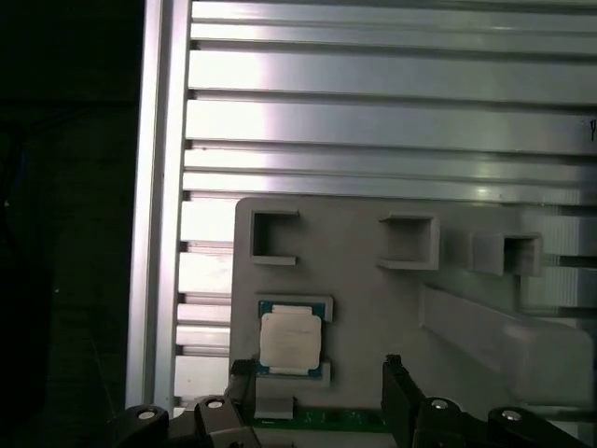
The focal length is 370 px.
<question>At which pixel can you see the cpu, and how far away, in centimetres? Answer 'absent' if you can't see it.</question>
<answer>(x=290, y=339), 26.2 centimetres</answer>
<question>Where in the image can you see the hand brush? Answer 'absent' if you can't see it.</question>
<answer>absent</answer>
